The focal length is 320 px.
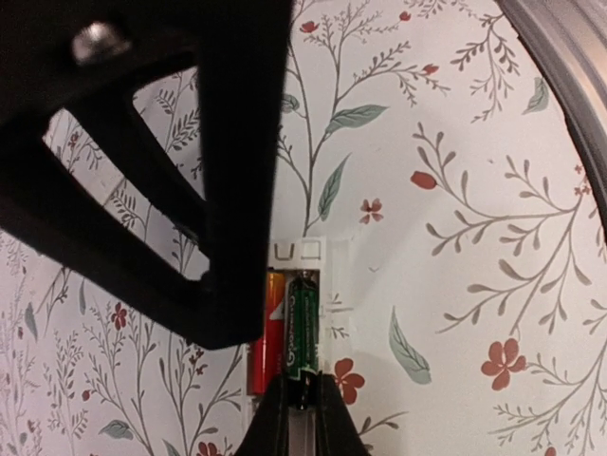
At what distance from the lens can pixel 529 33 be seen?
0.127 meters

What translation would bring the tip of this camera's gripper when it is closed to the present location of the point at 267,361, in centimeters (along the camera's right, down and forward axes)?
(-1.1, -0.6, 0.7)

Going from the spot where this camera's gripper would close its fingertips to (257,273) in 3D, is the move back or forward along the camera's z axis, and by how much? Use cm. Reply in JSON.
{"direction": "back", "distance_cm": 3.8}

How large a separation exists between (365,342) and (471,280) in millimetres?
47

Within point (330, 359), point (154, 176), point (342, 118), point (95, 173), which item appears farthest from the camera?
point (95, 173)

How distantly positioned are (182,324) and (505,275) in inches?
4.40

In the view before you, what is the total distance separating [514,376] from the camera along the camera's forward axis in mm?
94

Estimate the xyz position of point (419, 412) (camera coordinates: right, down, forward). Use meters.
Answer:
(0.045, 0.071, 0.102)

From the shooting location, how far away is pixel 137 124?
0.263 feet

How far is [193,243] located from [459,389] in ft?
0.437

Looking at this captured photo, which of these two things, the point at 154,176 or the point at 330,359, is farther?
the point at 330,359

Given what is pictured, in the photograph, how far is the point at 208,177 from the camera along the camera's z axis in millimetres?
42

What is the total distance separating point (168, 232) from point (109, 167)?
7.9 cm

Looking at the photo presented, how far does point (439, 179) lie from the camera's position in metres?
0.124

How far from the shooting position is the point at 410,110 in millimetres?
136

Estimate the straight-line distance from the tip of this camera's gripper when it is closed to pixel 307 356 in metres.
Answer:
0.013

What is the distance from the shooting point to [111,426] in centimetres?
13.8

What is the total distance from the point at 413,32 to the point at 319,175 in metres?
0.098

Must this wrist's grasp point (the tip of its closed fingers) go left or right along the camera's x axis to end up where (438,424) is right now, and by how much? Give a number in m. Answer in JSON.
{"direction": "right", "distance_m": 0.051}

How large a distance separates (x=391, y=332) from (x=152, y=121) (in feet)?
0.602

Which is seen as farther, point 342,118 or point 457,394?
point 342,118

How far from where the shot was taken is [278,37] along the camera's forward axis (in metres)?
0.029

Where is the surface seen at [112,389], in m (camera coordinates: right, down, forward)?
(-0.106, 0.093, 0.144)

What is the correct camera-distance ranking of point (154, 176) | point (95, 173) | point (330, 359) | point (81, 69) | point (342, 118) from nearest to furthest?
1. point (81, 69)
2. point (154, 176)
3. point (330, 359)
4. point (342, 118)
5. point (95, 173)

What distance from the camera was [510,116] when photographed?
0.395 ft

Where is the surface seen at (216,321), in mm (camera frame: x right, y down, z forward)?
(-17, 20, 63)
